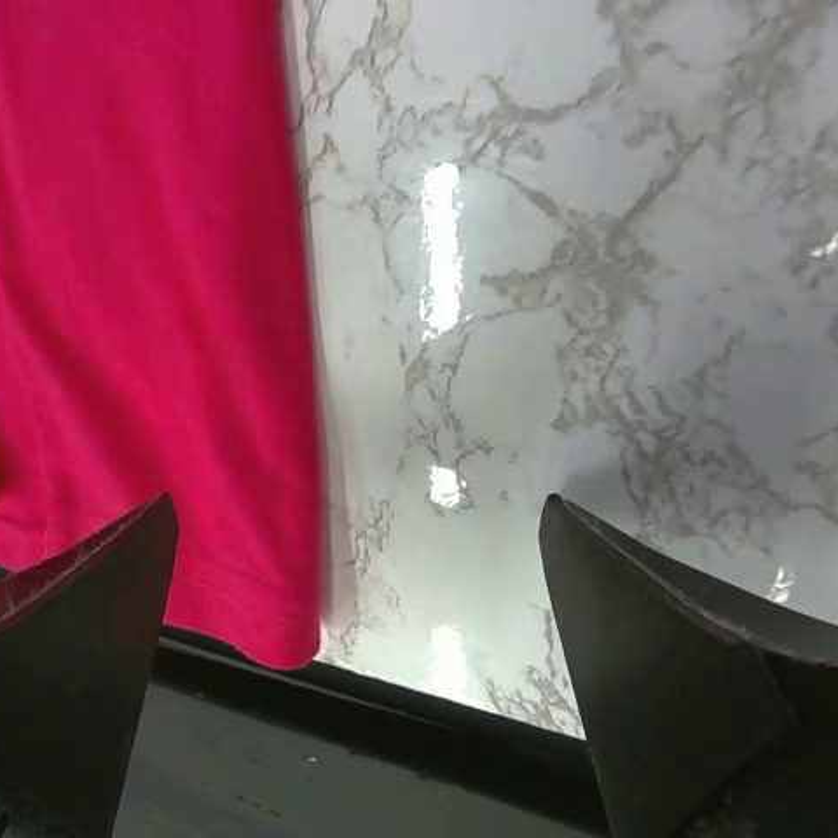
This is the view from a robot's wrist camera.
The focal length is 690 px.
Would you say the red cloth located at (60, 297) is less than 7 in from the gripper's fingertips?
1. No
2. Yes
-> 2
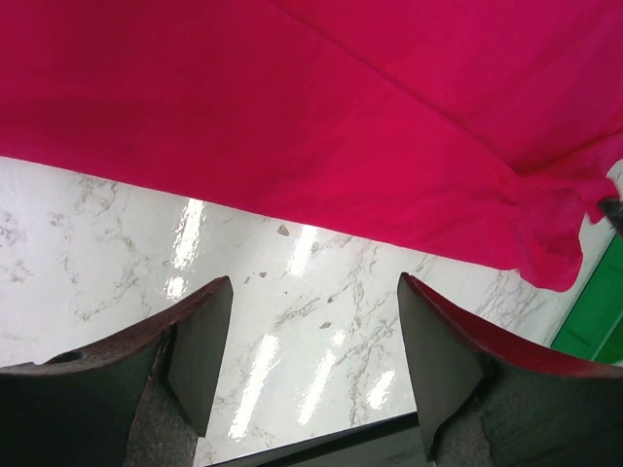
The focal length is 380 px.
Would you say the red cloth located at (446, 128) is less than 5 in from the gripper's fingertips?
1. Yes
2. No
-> 2
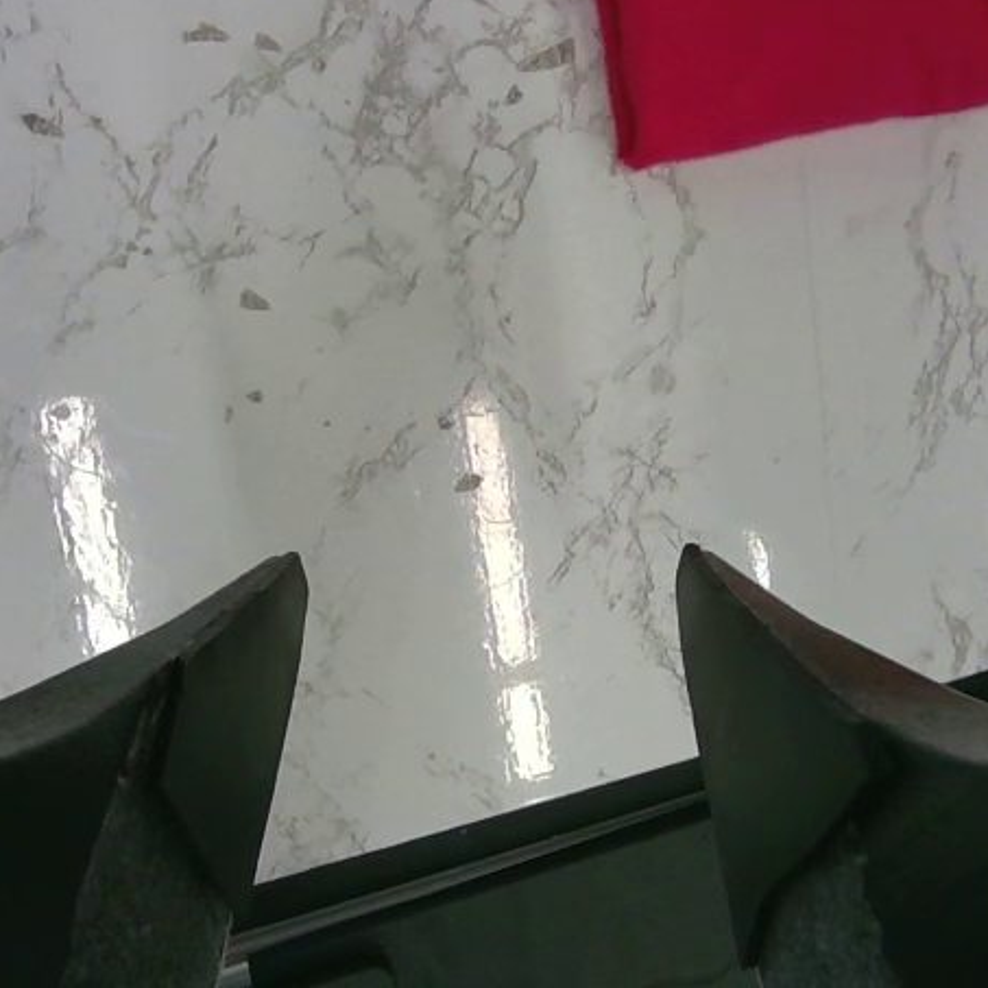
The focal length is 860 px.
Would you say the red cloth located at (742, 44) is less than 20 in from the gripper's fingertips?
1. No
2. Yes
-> 2
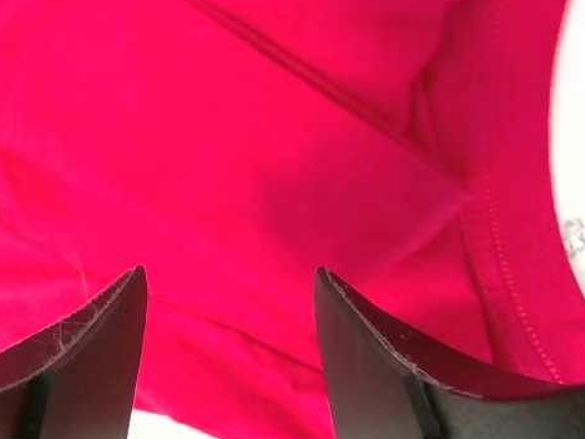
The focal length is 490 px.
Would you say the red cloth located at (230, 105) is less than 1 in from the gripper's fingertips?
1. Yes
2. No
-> 2
